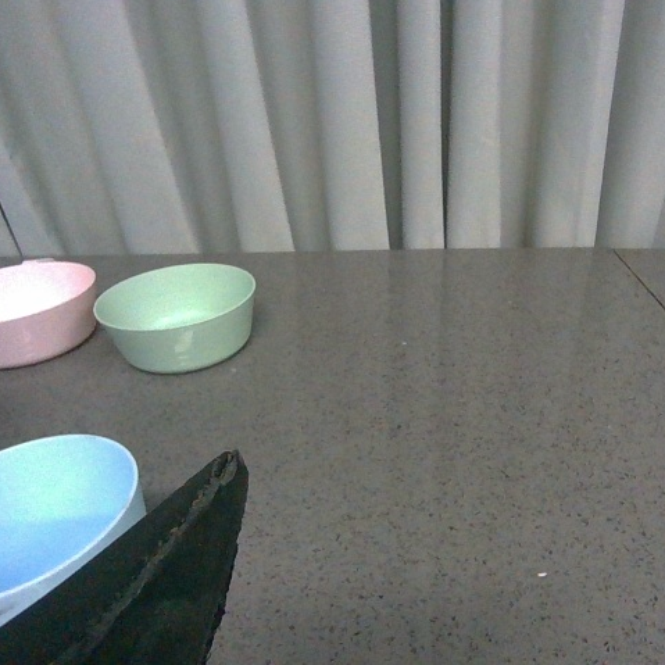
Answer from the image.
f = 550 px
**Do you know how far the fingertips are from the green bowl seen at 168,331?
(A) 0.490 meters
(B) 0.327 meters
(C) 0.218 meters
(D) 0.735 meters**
B

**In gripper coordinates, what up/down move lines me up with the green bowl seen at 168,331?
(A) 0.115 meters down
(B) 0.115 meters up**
A

